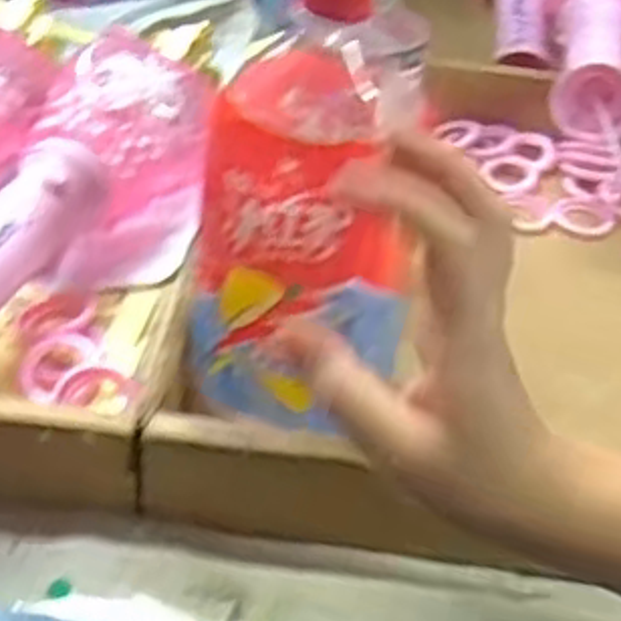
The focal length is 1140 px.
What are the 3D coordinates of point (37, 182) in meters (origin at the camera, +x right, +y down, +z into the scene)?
(-0.126, -0.059, 0.521)

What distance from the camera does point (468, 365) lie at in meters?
0.368

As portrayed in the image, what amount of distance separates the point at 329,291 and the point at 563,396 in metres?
0.170

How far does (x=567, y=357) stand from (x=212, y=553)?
8.63 inches

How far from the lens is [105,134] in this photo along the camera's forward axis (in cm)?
55.3

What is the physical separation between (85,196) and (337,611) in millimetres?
217

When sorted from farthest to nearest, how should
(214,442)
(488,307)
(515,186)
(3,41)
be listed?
(515,186) → (3,41) → (214,442) → (488,307)

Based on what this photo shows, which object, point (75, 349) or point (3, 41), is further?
point (3, 41)

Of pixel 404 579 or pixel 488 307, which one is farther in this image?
pixel 404 579

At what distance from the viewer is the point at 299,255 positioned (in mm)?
471

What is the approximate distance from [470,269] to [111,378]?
20.8 centimetres

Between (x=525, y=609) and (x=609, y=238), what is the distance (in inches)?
11.04

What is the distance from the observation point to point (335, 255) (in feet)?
1.522

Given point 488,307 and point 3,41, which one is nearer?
point 488,307

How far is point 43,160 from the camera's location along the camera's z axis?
528 mm

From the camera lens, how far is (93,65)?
1.896ft

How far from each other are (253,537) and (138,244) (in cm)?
17.2

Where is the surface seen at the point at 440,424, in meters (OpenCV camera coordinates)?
(0.042, 0.036, 0.371)

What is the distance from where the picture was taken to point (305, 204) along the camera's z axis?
0.455m

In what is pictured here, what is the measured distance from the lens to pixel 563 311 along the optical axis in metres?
0.622

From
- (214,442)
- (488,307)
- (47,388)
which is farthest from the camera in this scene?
(47,388)

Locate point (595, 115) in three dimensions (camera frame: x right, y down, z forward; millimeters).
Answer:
(169, -115, 662)

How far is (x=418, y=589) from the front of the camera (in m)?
0.490
